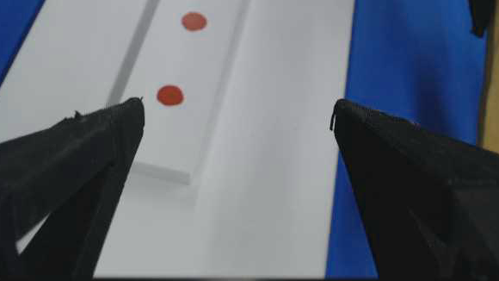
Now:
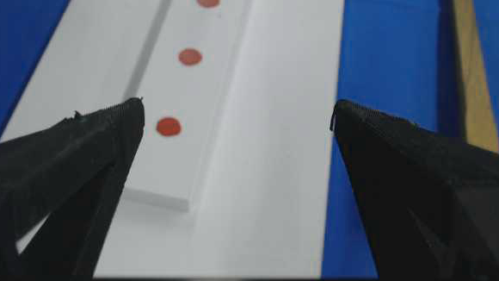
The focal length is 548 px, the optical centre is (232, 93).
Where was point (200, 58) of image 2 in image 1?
[205, 23]
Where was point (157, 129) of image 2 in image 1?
[158, 98]
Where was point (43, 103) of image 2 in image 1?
[38, 67]
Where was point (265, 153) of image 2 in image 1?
[271, 125]
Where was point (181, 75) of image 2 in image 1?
[183, 41]
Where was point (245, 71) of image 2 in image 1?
[252, 38]
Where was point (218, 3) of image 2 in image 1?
out of view
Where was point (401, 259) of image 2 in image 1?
on the gripper
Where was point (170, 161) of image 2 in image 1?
[172, 132]
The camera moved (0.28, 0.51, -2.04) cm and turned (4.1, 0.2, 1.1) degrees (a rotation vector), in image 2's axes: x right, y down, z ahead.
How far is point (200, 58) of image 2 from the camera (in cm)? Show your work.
In image 1: (205, 23)
Lens distortion: small
With the camera's turn undone = (205, 23) rotated by (-4.1, -0.2, -1.1) degrees = (202, 63)
Parallax in y = 63 − 58 = 5 px, too small to triangulate
Depth by eye ≈ 41.3 cm
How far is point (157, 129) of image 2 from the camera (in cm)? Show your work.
In image 1: (158, 98)
Lens distortion: small
With the camera's turn undone = (158, 98) rotated by (-4.1, -0.2, -1.1) degrees = (156, 139)
Parallax in y = 139 − 129 = 10 px
Pixels from centre = 139 − 93 = 46 px
Depth = (focal length × move down − pixels from centre × move ahead) ÷ parallax = (548 × 0.51 − 46 × (-2.04)) ÷ 10 = (279.48 − (-93.84)) ÷ 10 = 373.32 ÷ 10 = 37.3 cm
